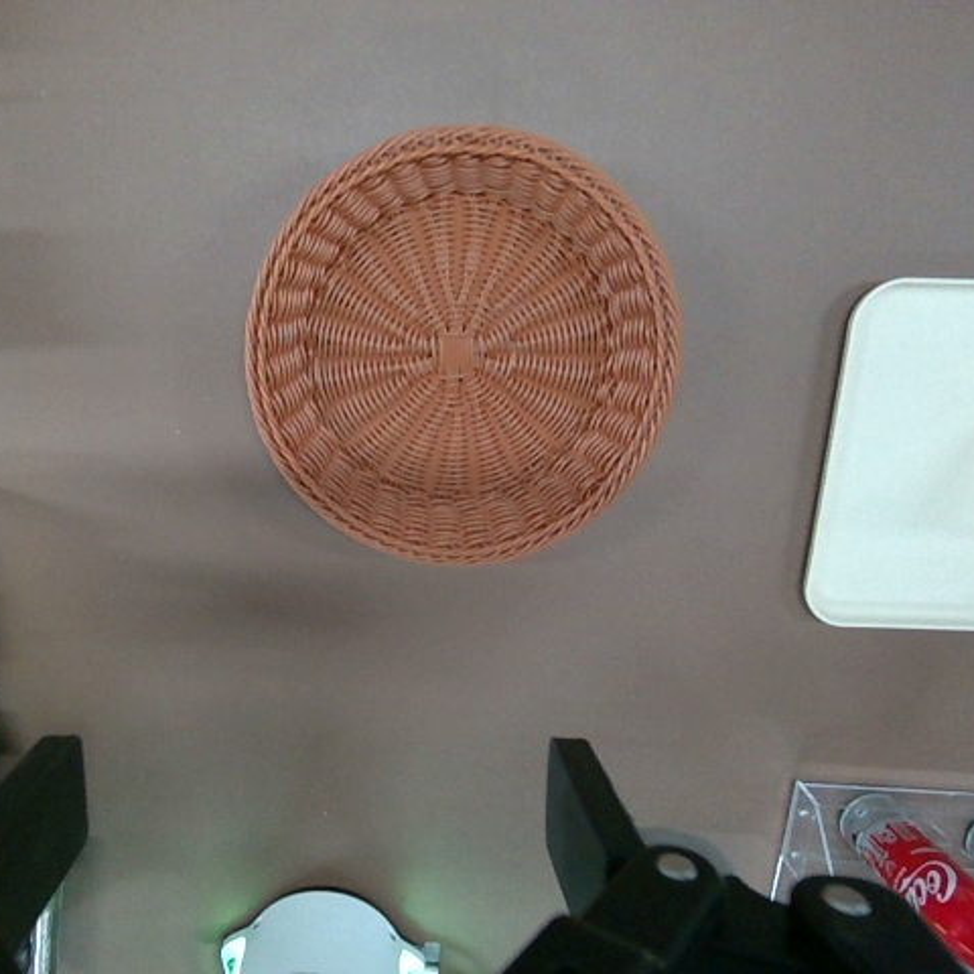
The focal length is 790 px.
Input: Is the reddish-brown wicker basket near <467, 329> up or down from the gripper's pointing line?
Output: up
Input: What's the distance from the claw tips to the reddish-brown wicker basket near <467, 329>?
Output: 44.6 centimeters
